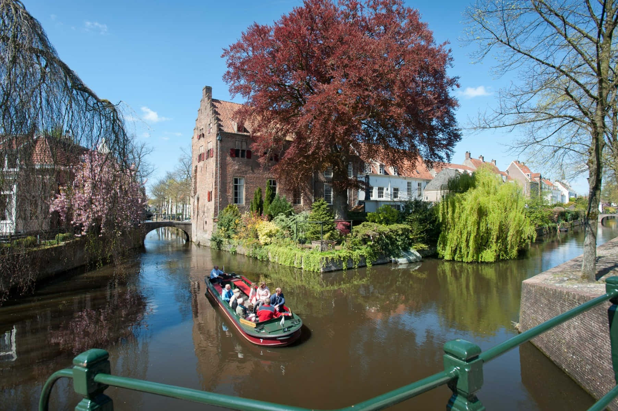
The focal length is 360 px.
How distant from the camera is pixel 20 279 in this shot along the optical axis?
681 centimetres

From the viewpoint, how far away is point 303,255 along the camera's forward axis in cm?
1858

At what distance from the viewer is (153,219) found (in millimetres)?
44969

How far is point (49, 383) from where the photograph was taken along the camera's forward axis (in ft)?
5.99

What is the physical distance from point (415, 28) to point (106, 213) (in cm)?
1804

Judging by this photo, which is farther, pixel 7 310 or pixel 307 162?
pixel 307 162

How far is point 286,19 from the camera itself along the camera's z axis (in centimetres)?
1867

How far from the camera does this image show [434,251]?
23.1m

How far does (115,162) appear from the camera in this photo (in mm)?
6234

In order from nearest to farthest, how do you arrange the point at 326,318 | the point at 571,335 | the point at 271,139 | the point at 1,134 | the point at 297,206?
the point at 1,134
the point at 571,335
the point at 326,318
the point at 271,139
the point at 297,206

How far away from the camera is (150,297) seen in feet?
45.6

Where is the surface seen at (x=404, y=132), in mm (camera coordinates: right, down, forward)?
(4845, -3690, 18125)

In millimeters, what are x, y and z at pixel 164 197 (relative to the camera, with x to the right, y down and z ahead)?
(-20416, -1089, 50500)

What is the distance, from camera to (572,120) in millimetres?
8539

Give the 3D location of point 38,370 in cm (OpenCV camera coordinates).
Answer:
(-603, 368, 798)

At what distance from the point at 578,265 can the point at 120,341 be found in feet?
44.7

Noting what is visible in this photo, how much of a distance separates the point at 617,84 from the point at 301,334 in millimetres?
9623

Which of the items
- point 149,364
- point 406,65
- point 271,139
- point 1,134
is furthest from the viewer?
point 271,139

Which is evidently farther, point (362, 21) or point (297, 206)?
point (297, 206)

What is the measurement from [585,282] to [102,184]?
35.2 feet

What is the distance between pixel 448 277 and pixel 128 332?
13.5m

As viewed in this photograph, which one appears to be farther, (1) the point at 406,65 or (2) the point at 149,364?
(1) the point at 406,65

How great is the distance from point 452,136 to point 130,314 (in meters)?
18.9
